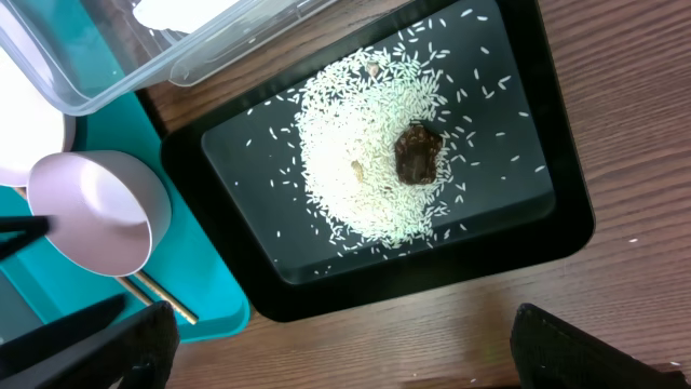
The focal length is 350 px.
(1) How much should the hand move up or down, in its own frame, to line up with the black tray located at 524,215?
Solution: Down: 2.2 inches
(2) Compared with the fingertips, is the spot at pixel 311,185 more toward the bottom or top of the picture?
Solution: Top
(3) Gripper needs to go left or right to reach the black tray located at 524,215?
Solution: Right
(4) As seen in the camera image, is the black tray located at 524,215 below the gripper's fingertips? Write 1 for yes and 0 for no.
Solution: 0
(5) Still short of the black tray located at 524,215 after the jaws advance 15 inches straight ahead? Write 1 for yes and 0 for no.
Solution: 0
